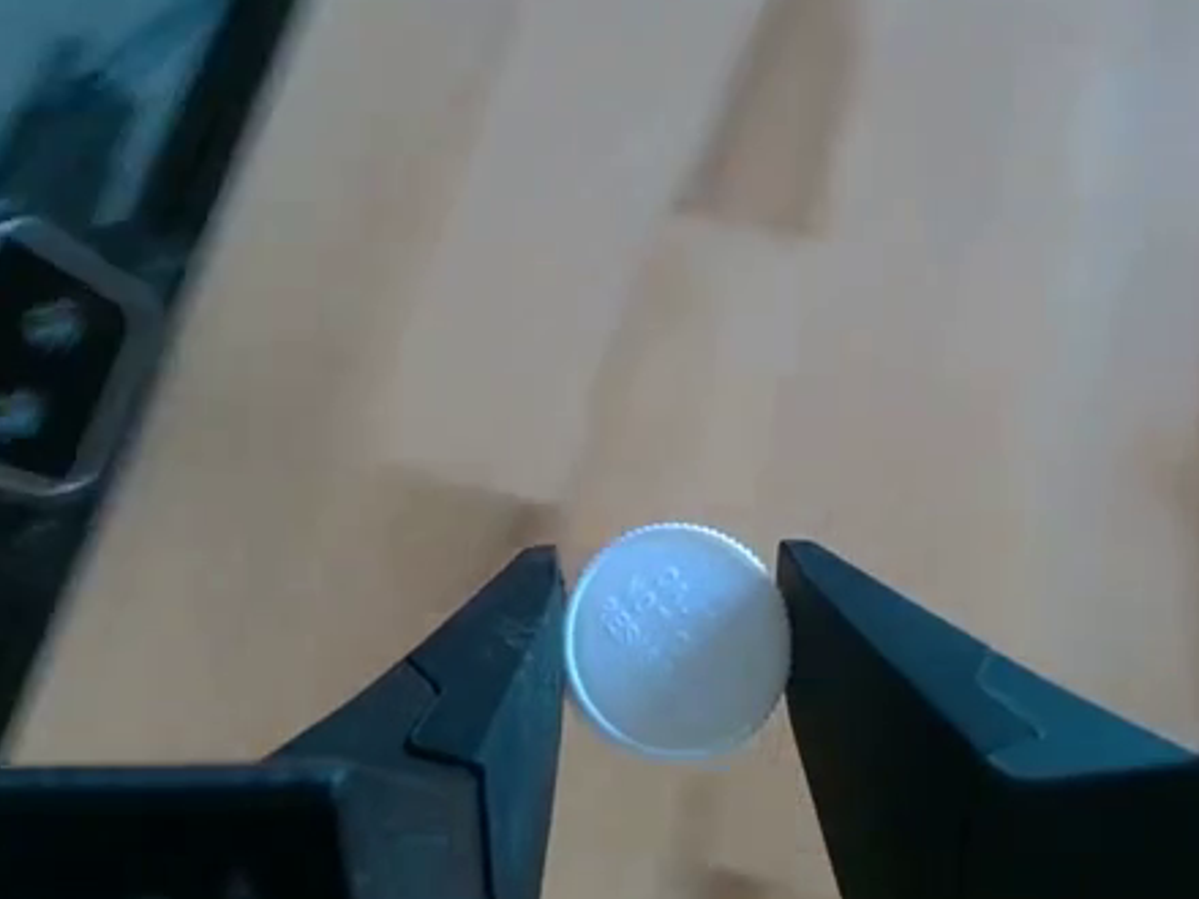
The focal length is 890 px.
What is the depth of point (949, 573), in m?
0.170
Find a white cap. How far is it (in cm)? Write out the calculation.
Pixel: (677, 622)
Edge pixels: (677, 524), (677, 758)
Span in the image = 758 - 524 = 234 px
True span ≈ 2.6 cm
Distance = focal length · true span / span in the image = 890 · 2.6 / 234 = 9.9 cm
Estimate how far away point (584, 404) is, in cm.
18.4
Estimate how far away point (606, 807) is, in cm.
16.4
